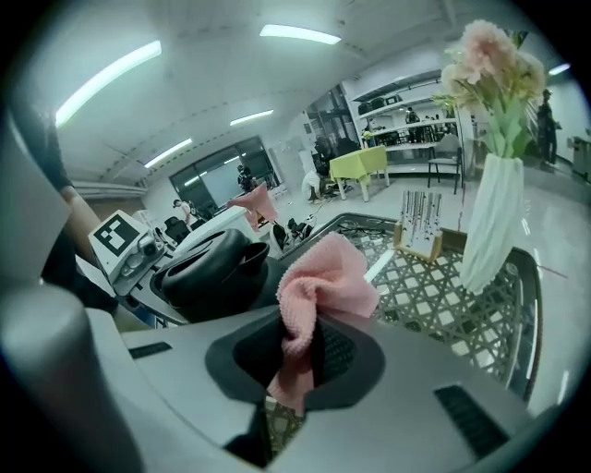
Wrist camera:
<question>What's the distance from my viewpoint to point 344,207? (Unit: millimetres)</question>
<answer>about 2210 mm</answer>
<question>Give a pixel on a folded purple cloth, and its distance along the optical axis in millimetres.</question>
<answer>not in the image</answer>
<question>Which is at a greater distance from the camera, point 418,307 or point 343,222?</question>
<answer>point 343,222</answer>
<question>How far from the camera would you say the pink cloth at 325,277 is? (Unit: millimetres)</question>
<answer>about 95 mm</answer>
